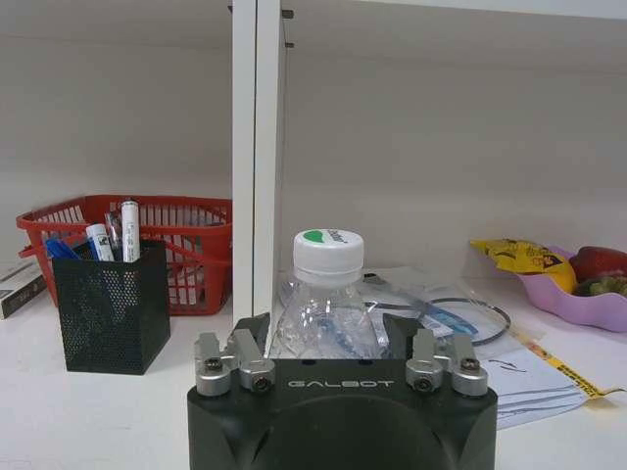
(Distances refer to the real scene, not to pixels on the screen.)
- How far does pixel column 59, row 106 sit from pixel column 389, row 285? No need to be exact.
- 512 mm
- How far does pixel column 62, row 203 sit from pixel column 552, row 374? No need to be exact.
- 592 mm
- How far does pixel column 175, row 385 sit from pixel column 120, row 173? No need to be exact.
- 353 mm
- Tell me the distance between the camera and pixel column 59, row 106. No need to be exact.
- 525 mm
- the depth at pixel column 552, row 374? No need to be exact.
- 350 mm
